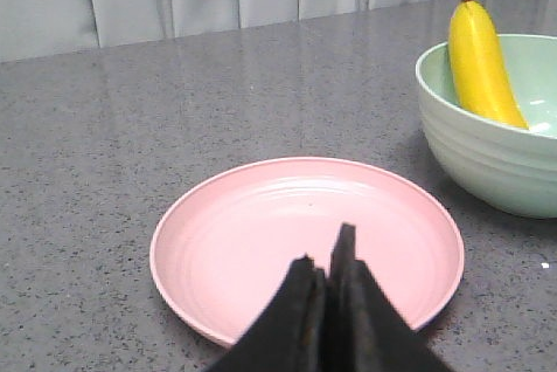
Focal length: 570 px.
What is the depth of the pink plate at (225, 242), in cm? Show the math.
Actual size ≈ 19.1 cm
Opposite edges: (151, 261), (459, 233)
Apparent size = √((459 − 151)² + (261 − 233)²) = 309 px
Distance = focal length × actual size ÷ apparent size = 570 × 19.1 ÷ 309 = 35.2 cm
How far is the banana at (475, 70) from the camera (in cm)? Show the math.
Actual size ≈ 4.0 cm
Opposite edges: (453, 78), (502, 61)
Apparent size = √((502 − 453)² + (78 − 61)²) = 52 px
Distance = focal length × actual size ÷ apparent size = 570 × 4.0 ÷ 52 = 43.8 cm
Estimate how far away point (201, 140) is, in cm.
52.1
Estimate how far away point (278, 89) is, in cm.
62.8
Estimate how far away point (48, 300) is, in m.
0.34
